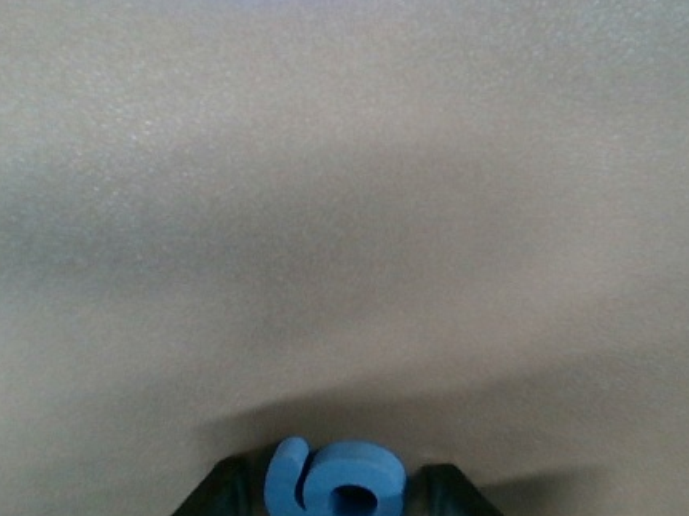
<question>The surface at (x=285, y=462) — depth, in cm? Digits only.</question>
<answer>14.3</answer>
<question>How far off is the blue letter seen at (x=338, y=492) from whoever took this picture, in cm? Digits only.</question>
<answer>14.8</answer>
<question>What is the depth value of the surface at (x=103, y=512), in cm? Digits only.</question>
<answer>16.3</answer>
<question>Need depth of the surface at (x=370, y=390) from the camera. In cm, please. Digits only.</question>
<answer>14.3</answer>
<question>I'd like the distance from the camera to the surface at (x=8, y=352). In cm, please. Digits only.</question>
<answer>15.3</answer>
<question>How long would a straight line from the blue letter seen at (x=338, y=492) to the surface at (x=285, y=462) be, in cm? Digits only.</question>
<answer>1.6</answer>
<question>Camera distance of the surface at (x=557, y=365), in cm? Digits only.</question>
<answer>13.6</answer>
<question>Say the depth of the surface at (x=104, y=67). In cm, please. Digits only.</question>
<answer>13.1</answer>
